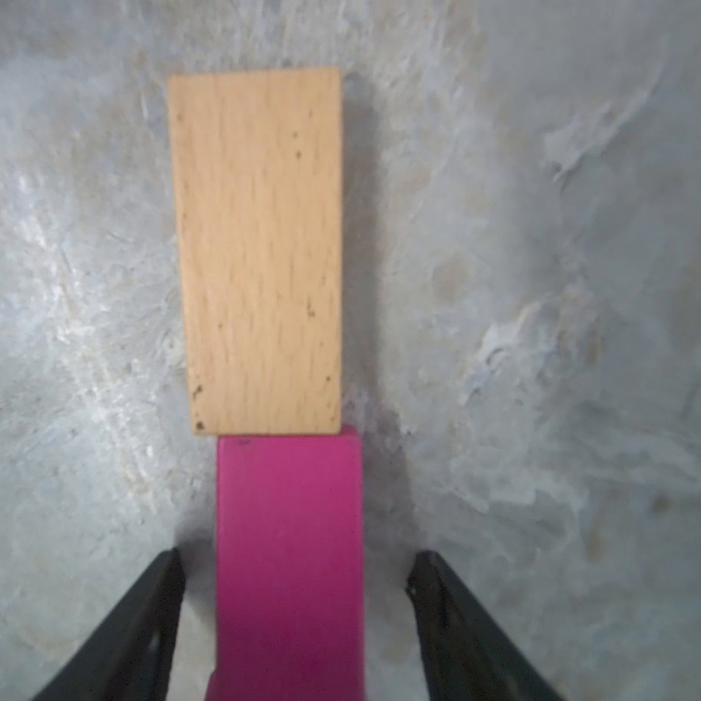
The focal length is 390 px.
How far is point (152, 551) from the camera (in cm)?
10.1
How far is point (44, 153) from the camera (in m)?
0.083
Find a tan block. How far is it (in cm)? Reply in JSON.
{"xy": [258, 248], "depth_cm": 7.3}
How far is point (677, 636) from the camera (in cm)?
10.3
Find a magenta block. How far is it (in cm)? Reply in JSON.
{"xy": [289, 559], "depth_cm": 7.9}
